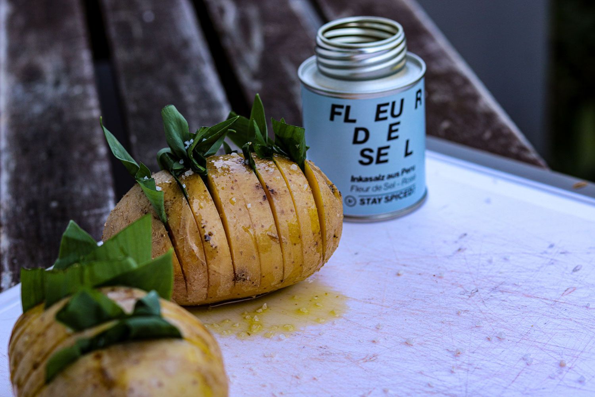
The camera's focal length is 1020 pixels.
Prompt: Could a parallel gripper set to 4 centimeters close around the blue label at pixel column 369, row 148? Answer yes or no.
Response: No

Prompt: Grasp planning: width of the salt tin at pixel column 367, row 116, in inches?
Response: It measures about 2.3 inches.

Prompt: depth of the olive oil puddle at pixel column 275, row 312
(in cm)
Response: The camera is 44.0 centimeters from the olive oil puddle at pixel column 275, row 312.

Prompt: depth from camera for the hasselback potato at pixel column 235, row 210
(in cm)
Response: That's 41.9 centimeters.

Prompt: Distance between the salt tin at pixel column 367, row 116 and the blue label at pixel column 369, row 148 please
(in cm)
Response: My estimate is 1.6 centimeters.

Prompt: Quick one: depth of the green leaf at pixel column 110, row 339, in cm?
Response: Approximately 33.8 centimeters.

